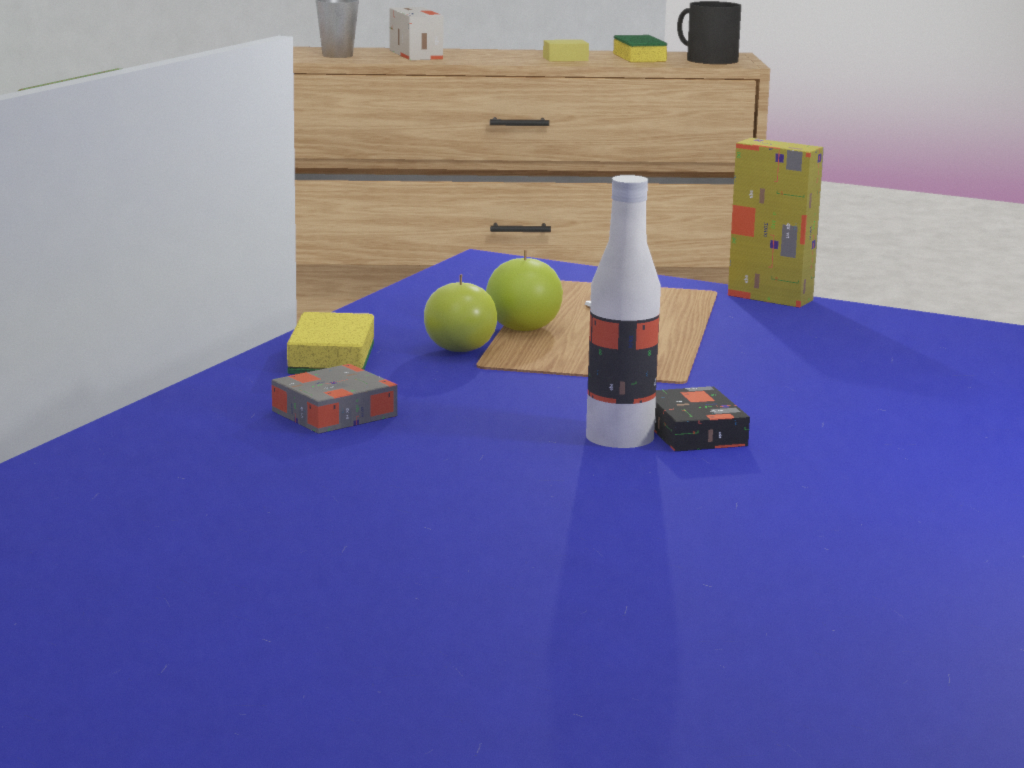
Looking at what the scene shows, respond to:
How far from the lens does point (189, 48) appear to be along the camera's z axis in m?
5.889

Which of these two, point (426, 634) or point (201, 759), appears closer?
point (201, 759)

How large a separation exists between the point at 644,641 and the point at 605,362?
0.404 metres

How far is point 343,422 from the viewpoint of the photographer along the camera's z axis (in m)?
1.752

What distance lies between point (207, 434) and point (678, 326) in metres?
0.571

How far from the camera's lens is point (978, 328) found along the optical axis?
2104 millimetres

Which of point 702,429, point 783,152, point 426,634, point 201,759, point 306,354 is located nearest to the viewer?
point 201,759

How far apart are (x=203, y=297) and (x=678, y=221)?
1.257 m

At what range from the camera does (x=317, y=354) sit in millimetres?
1893

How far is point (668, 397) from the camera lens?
176.7cm

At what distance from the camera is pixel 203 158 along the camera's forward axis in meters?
2.302

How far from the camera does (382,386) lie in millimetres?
1771

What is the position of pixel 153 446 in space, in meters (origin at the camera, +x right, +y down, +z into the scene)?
(-0.307, 0.054, 1.699)

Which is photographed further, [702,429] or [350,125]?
[350,125]

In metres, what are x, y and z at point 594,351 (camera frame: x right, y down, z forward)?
(0.071, -0.028, 1.709)

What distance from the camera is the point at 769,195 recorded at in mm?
2152

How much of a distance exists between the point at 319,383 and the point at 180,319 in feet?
1.900
